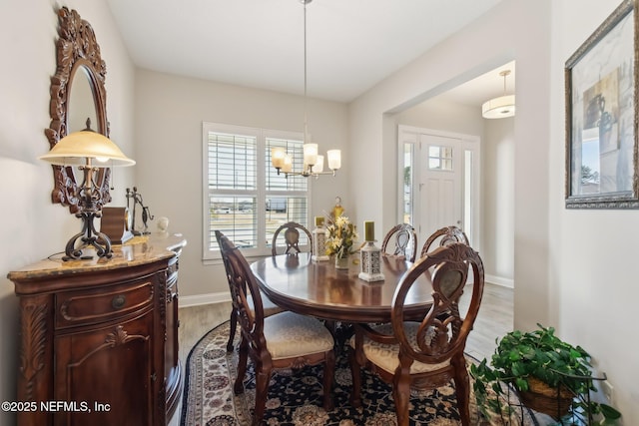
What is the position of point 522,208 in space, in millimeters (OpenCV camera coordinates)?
(1533, -38, 2141)

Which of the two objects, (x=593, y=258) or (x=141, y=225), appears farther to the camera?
(x=141, y=225)

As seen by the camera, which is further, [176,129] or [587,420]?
[176,129]

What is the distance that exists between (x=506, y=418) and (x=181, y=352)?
2.44 metres

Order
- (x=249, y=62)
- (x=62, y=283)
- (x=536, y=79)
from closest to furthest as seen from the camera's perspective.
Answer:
(x=62, y=283), (x=536, y=79), (x=249, y=62)

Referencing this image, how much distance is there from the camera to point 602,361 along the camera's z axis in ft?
4.55

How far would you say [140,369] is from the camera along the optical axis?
4.36ft

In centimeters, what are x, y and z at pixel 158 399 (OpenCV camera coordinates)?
(-80, 93, 141)

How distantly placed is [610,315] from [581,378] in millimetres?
335

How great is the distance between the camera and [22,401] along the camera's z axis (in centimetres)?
102

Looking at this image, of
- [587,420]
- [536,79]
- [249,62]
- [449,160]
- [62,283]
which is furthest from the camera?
[449,160]

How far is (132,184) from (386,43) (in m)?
3.20

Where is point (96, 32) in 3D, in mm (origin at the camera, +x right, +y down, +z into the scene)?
(-1632, -1321, 2074)

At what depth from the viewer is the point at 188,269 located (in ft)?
12.1

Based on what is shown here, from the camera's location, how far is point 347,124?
15.4 ft

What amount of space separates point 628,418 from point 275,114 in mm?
4245

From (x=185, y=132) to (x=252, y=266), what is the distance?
2.18 m

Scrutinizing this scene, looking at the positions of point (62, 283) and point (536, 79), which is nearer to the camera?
point (62, 283)

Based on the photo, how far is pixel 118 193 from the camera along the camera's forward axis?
2.62 m

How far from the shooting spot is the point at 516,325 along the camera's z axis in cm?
220

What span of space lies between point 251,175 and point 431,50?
268 centimetres

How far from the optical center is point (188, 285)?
3.69 meters

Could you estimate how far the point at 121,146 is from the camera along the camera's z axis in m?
2.77
